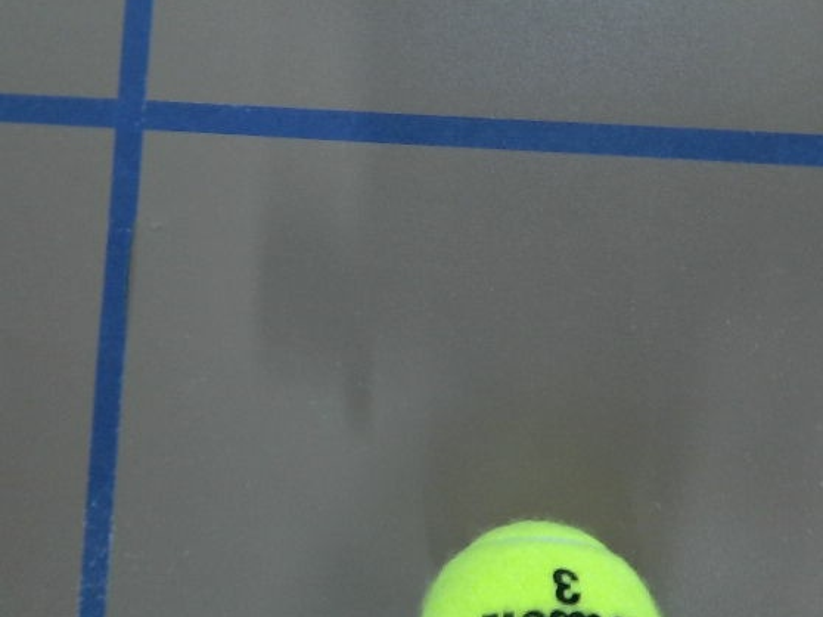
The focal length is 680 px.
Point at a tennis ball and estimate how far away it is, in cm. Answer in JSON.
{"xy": [528, 570], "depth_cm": 16.9}
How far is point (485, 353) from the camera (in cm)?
21.4
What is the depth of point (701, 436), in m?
0.211
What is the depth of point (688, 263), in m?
0.210
